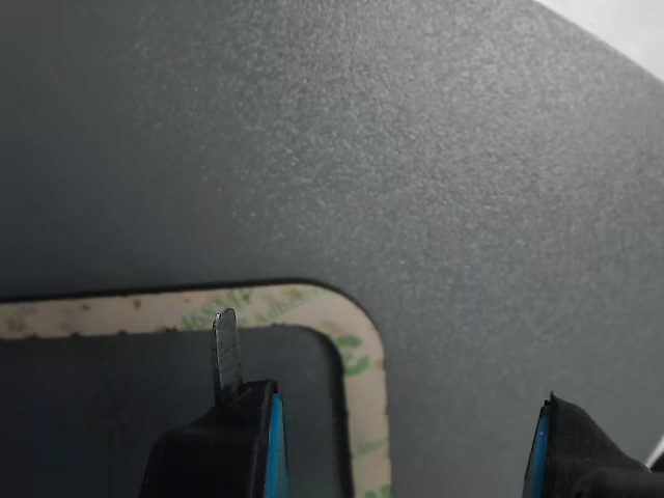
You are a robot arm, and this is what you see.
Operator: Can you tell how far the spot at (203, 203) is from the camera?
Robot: 17.8 centimetres
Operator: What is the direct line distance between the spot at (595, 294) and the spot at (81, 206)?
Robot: 14.3 centimetres
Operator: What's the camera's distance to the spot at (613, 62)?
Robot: 17.3 centimetres
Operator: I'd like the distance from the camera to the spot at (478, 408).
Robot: 20.1 centimetres
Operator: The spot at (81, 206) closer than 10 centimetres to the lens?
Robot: no
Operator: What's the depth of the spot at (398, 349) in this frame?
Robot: 19.3 centimetres
